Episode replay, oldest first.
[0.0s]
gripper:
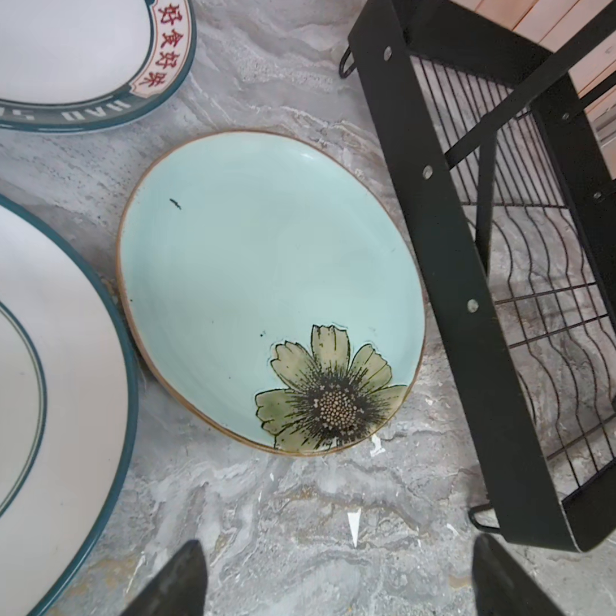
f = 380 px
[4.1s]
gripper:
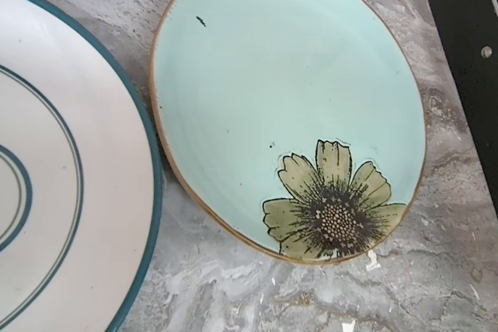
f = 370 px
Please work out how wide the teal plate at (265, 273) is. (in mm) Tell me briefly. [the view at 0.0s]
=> Around 195 millimeters across.
